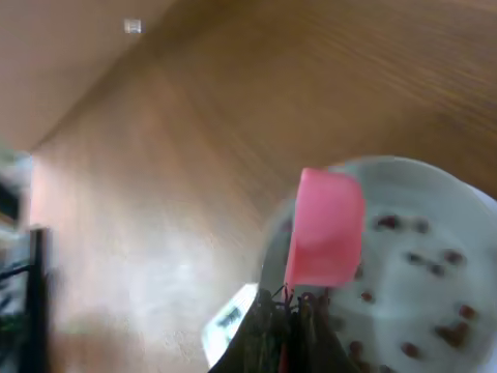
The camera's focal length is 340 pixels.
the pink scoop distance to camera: 4.1 inches
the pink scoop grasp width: 0.9 inches
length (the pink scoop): 1.4 inches
